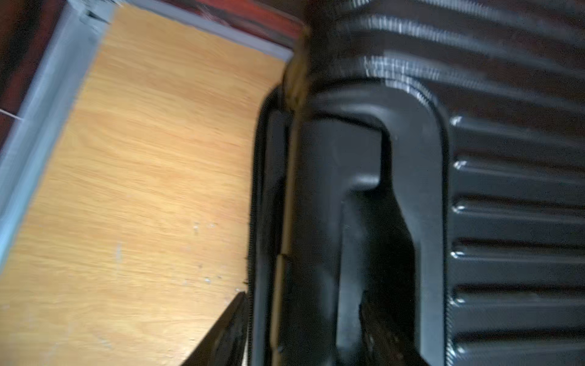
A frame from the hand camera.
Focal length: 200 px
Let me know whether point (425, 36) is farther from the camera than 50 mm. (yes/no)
Yes.
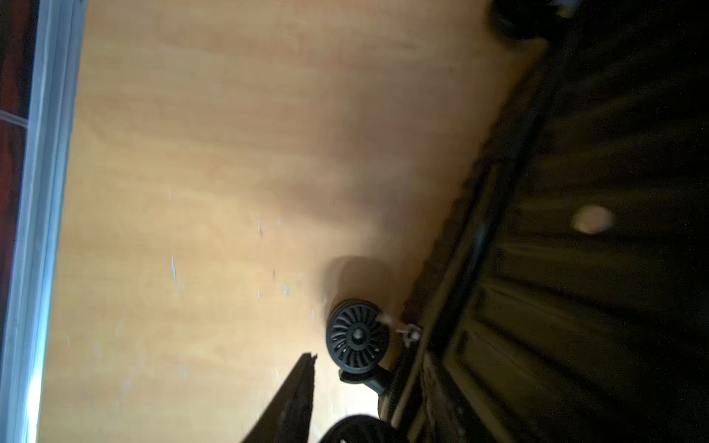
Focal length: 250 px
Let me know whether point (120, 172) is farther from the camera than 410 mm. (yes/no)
No.
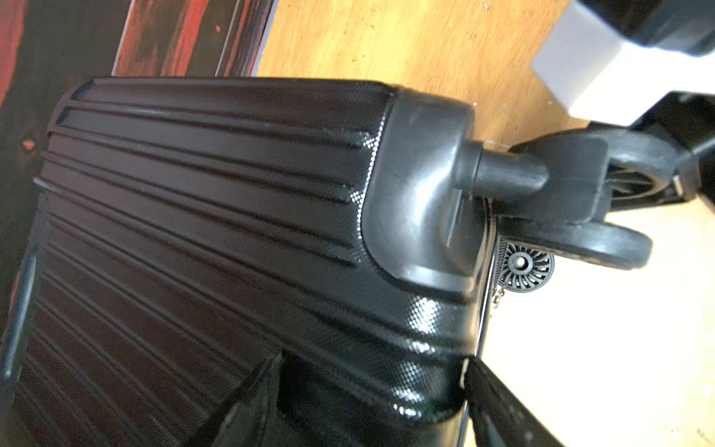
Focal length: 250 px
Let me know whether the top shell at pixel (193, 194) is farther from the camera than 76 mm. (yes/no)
Yes.
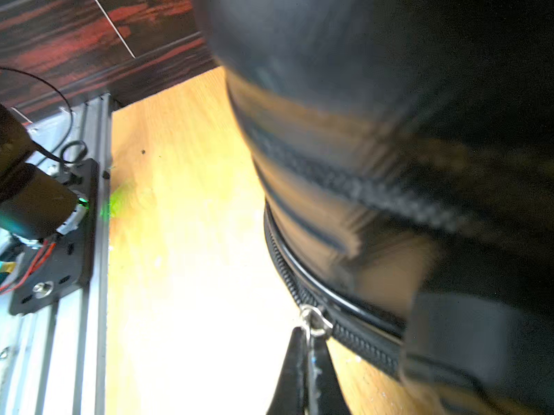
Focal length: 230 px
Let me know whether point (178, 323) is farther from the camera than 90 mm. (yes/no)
Yes.
